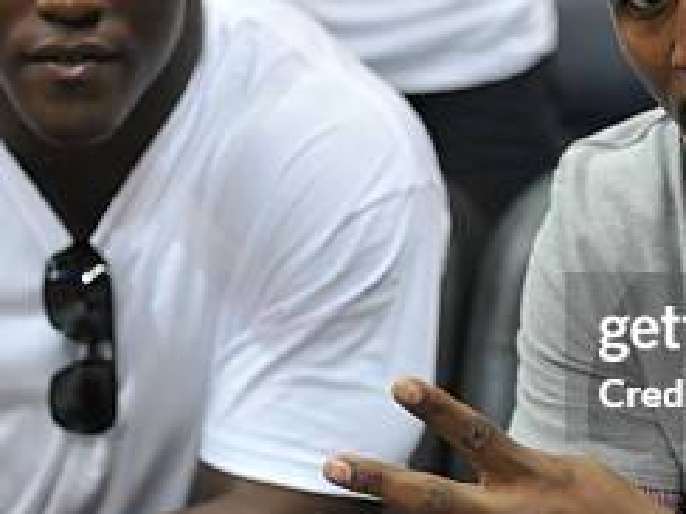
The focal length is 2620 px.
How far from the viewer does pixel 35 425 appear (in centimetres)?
264

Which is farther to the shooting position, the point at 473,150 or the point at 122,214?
the point at 473,150

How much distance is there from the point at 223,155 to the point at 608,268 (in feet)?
1.67

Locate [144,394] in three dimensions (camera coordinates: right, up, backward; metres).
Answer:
(-0.20, -0.14, -2.63)

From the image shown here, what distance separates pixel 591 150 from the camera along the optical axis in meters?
2.35

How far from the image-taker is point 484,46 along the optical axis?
3.18 metres

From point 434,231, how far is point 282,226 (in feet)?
0.51

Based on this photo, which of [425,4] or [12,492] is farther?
[425,4]

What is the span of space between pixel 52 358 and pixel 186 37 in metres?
0.35

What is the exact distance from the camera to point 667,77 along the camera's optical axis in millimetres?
2107

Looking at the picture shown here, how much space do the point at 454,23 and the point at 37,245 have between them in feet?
2.44

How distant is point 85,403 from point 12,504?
15cm

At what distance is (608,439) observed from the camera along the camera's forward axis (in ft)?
7.45

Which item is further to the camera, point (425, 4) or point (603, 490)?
point (425, 4)

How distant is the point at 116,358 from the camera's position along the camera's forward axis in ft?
8.59

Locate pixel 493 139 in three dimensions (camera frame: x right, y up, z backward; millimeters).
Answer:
(184, 144, -3194)

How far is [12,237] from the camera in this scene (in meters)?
2.64

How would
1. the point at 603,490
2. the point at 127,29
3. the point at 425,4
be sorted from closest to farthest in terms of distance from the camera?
the point at 603,490, the point at 127,29, the point at 425,4

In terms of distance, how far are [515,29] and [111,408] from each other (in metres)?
0.86

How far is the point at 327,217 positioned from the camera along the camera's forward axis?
2562 mm

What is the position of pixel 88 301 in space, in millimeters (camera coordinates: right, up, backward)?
(-250, -44, -2585)

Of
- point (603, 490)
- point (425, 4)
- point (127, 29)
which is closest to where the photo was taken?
point (603, 490)

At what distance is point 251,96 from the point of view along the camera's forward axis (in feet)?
8.66
